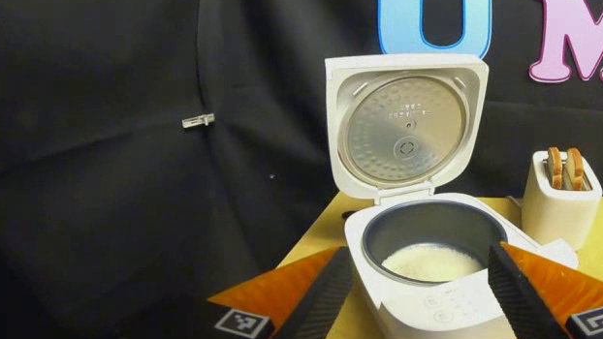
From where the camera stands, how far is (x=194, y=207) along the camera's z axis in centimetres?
91.6

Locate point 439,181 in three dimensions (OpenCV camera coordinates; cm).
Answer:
(23.3, 2.9, 49.5)

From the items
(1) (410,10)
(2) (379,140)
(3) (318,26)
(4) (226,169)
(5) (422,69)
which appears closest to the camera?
(5) (422,69)

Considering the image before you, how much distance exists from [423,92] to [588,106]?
557mm

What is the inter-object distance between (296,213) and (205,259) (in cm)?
36.4

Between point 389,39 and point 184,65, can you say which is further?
point 184,65

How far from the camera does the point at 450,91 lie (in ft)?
1.256

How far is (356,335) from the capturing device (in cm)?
40.3

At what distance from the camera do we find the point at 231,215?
3.354 ft

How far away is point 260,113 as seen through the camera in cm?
89.0

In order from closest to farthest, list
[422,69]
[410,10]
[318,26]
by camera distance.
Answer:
[422,69], [410,10], [318,26]

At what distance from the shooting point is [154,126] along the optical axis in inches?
30.33

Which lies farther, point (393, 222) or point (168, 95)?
point (168, 95)

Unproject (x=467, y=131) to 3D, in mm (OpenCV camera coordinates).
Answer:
(262, -65, 437)

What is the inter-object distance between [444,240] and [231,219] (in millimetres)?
720

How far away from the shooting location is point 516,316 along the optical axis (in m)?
0.087

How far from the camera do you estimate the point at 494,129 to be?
26.06 inches

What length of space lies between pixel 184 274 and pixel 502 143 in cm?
103.5

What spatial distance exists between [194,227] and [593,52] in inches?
49.06

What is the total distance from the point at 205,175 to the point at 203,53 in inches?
15.74

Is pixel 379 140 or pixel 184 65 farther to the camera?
pixel 184 65

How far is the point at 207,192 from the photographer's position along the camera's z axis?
3.124 feet

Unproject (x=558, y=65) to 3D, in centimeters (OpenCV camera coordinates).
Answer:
(60.0, -26.8, 50.6)
